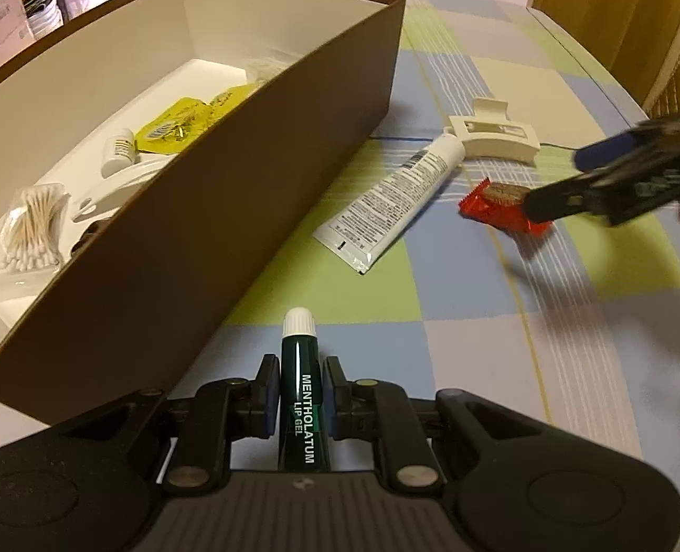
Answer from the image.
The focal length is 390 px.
Q1. What is the depth value of the spot at pixel 95,167? A rough figure will do.
A1. 11in.

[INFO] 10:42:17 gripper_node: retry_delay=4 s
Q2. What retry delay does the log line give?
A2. The retry delay is 4 s.

Q3. What's the z-distance of the yellow packet at 178,125 from the camera? A rough figure will do.
A3. 12in.

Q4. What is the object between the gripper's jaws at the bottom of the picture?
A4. It is a tube of Mentholatum lip gel.

Q5. Identify whichever of the small white tube at 120,148 and the dark green lip gel tube at 304,397 lies farther from the camera.
A5. The small white tube.

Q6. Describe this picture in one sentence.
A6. A black gripper is around a small dark tube on a table with a checked cloth, beside an open box of small items, while another dark gripper reaches in from the right.

Q7. Is the brown box at 218,229 less than 4in out from the lens? Return a boolean.
A7. False

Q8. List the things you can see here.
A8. Lip gel, white tube, red packet, beige plastic clip, box, cotton swabs, yellow packets, small white bottle, tablecloth, grippers.

